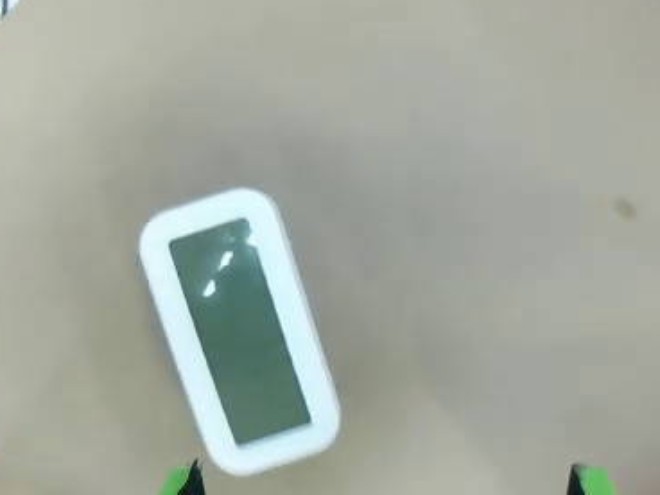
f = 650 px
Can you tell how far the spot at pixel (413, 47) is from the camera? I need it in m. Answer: 0.357 metres, roughly.
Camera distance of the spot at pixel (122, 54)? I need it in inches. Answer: 13.4 inches or so.
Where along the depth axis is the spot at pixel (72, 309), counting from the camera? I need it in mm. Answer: I'd estimate 342 millimetres.
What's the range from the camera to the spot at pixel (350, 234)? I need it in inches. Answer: It's roughly 14.1 inches from the lens.
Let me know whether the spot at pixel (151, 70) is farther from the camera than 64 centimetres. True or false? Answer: false
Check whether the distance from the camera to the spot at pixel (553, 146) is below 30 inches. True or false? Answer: true
